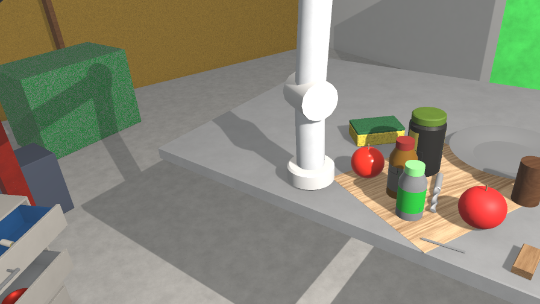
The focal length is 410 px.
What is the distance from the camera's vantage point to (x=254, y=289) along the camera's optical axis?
171.3 cm

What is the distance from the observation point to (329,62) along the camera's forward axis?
1426 mm

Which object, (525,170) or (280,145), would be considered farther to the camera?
(280,145)

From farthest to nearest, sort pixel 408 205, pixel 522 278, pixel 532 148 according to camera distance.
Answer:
pixel 532 148 > pixel 408 205 > pixel 522 278

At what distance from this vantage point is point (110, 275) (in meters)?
1.831

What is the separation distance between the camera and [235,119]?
105.6 centimetres

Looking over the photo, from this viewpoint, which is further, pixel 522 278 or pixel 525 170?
pixel 525 170

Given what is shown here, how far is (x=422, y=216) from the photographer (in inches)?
26.57

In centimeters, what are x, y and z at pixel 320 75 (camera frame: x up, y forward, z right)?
(12.6, 67.2, 8.2)

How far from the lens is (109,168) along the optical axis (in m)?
2.658

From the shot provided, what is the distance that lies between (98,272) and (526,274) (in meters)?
1.757

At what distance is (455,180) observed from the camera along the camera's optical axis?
76.3 centimetres

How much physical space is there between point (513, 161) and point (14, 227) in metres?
1.538

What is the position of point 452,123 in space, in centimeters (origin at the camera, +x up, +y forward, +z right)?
(6.6, 96.3, 42.9)

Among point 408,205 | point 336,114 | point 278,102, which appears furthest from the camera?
point 278,102

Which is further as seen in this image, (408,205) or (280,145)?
(280,145)

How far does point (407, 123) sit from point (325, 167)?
32.8 cm

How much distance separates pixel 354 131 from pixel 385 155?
8.8 cm

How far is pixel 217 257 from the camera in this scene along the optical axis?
189.0cm

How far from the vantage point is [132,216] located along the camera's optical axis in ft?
7.218

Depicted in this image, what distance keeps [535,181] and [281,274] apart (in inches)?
50.23

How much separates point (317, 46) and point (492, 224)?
0.378 meters

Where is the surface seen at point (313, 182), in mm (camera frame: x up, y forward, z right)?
(-55, 747, 78)
